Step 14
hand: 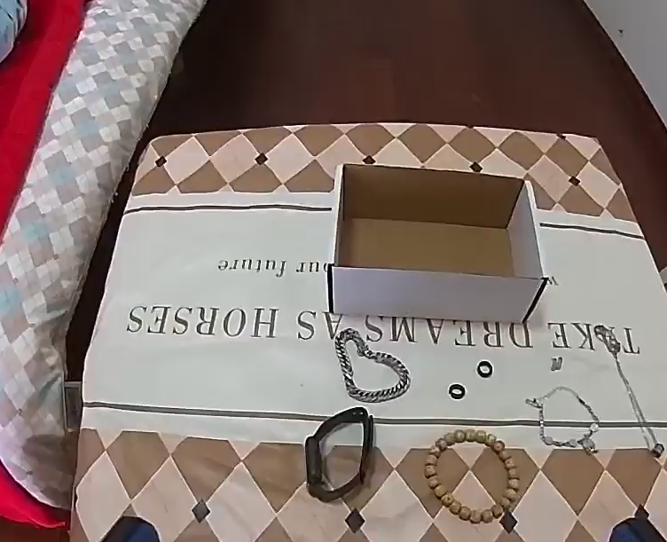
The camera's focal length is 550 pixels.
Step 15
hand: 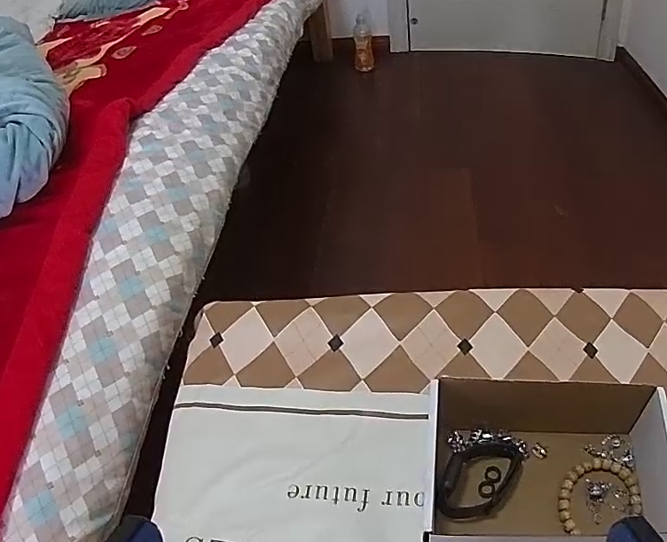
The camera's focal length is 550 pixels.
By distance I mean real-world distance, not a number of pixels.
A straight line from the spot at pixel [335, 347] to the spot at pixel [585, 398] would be 0.23 m long.
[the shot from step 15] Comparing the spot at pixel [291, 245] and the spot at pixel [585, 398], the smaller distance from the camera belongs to the spot at pixel [585, 398].
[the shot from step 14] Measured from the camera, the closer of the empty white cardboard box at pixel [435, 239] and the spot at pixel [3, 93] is the empty white cardboard box at pixel [435, 239].
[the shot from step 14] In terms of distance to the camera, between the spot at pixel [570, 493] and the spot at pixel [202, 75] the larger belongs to the spot at pixel [202, 75].
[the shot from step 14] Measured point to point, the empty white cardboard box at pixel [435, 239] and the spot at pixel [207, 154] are 0.28 m apart.
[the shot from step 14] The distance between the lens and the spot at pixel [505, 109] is 1.40 m.
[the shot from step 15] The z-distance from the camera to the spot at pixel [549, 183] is 1.39 m.
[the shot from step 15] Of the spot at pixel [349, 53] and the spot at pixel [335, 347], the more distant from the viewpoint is the spot at pixel [349, 53].
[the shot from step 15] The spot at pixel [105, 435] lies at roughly 0.48 m from the camera.
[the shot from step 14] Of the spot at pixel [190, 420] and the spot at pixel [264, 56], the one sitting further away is the spot at pixel [264, 56].
